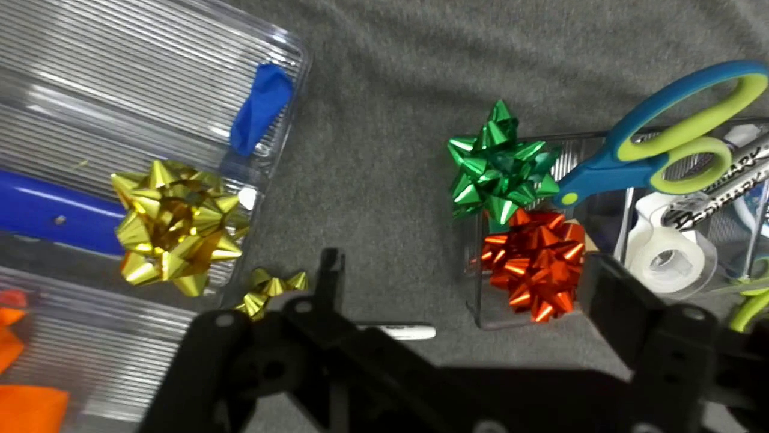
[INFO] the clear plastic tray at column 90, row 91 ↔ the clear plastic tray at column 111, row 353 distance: 15 cm
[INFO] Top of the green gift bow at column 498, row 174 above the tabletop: 8 cm
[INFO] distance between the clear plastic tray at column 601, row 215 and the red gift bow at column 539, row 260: 9 cm
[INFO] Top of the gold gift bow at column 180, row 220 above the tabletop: 8 cm
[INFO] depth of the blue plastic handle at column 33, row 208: 22 cm
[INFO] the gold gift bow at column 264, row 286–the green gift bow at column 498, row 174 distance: 17 cm
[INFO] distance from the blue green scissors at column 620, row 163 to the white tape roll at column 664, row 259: 9 cm
